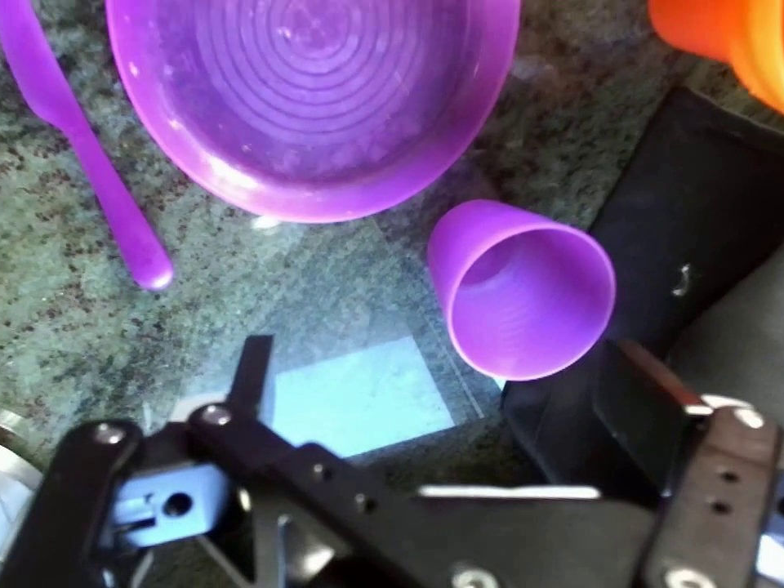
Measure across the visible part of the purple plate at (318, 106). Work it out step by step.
Physical size ≈ 17.0 cm
Edges: (135, 111), (490, 111)
Size in the image = 490 - 135 = 355 px
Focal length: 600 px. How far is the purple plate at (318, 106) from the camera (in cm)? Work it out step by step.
Distance = focal length · physical size / size in the image = 600 · 17.0 / 355 = 28.7 cm
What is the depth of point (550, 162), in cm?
32.8
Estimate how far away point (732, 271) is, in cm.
36.3
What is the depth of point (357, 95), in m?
0.302
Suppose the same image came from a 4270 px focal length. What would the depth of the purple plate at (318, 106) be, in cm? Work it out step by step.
Distance = focal length · physical size / size in the image = 4270 · 17.0 / 355 = 204.5 cm
